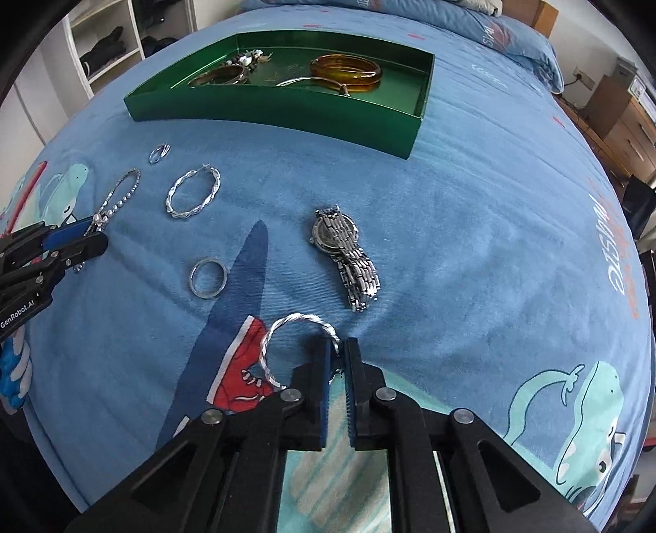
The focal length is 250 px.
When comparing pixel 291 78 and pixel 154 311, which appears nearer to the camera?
pixel 154 311

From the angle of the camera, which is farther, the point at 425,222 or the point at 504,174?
the point at 504,174

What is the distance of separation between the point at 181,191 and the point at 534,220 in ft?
0.815

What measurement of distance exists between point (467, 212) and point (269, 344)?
5.28 inches

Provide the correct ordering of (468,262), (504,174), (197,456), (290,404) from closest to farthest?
(197,456) → (290,404) → (468,262) → (504,174)

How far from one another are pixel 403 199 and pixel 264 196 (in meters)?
0.078

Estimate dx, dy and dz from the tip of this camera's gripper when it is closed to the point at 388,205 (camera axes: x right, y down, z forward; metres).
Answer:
(0.029, -0.078, 0.004)

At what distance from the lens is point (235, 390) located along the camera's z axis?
0.317 ft

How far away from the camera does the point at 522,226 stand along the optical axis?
139 millimetres

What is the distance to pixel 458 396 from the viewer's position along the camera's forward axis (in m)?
0.097

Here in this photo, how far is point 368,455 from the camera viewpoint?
89 millimetres

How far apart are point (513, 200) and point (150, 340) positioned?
24.9cm

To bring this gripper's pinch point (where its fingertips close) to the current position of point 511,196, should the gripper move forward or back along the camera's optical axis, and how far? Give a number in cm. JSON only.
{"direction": "forward", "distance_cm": 2.0}

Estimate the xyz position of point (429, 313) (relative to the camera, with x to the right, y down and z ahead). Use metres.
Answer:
(0.045, 0.016, 0.113)

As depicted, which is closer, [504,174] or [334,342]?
[334,342]

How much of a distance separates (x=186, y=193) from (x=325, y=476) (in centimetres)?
17.2

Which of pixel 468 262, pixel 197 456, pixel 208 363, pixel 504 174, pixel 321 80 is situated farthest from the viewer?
pixel 321 80

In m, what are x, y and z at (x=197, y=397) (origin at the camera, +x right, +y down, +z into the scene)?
(-0.062, 0.054, 0.094)

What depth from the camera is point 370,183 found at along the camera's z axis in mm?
138

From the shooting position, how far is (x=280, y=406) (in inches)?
2.72

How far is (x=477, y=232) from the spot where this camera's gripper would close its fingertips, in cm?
10.7

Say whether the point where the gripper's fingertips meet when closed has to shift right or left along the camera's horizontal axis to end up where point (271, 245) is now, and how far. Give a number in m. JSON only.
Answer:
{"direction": "left", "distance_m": 0.032}

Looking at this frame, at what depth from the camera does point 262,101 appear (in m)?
0.139

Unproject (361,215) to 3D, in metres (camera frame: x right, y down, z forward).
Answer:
(0.014, -0.034, 0.130)

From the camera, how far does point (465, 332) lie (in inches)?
4.31

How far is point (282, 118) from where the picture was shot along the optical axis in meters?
0.149

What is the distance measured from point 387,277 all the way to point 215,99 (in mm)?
184
